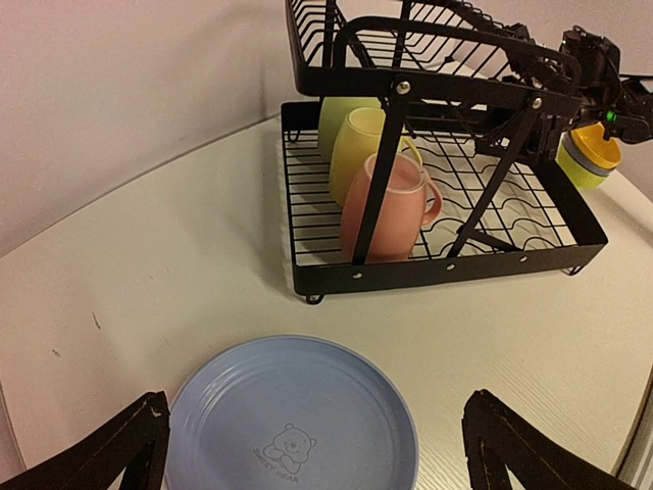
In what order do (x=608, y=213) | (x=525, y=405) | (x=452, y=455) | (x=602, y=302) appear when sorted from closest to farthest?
(x=452, y=455) < (x=525, y=405) < (x=602, y=302) < (x=608, y=213)

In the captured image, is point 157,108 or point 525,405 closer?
point 525,405

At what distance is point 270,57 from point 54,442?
0.586 meters

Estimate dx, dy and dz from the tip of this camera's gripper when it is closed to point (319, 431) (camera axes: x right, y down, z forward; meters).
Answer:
(0.002, 0.106, 0.166)

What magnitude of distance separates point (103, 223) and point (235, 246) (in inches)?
7.65

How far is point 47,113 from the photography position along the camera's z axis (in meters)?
0.320

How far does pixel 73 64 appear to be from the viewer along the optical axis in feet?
1.009

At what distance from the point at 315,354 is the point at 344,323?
0.062m

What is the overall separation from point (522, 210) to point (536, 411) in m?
0.278

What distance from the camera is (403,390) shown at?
11.96 inches

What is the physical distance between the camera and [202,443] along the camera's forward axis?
0.243m

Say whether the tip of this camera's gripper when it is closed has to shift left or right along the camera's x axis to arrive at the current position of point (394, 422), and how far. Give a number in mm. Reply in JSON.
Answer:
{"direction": "right", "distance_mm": 65}

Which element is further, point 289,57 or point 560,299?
point 289,57

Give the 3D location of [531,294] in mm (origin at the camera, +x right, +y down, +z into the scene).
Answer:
(265, 69, 373)

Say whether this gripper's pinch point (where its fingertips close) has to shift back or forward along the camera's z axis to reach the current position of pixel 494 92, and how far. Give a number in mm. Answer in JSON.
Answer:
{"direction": "forward", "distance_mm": 81}

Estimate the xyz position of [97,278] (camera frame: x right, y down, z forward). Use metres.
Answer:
(-0.261, 0.046, 0.356)

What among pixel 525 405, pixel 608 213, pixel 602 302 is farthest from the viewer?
pixel 608 213

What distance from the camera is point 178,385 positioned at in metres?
0.293

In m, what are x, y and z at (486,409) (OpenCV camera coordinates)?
(0.047, 0.047, 0.080)

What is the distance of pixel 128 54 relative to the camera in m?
0.348

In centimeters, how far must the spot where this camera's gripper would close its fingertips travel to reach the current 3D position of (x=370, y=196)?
17.4

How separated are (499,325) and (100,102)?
55.5 cm

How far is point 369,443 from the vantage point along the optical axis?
0.829 ft

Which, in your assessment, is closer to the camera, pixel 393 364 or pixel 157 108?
pixel 393 364

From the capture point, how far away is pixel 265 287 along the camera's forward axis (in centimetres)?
36.6

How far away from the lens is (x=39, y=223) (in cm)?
39.8

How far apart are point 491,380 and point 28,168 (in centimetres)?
60.9
